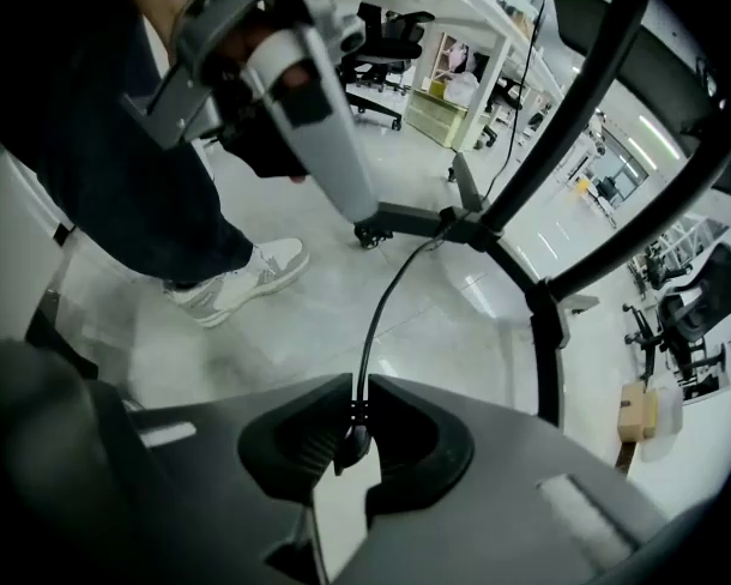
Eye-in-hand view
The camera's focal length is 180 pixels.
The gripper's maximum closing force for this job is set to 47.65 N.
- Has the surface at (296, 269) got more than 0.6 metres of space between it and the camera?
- No
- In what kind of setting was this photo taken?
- It was taken indoors, in a bright office or workshop space with a smooth, pale floor.
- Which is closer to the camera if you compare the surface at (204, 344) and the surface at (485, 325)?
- The surface at (204, 344)
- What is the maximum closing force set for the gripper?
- 47.65 N.
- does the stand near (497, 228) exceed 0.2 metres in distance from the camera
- Yes
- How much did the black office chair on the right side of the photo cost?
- The price of the chair cannot be determined from the photo.
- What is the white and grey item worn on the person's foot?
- A shoe.
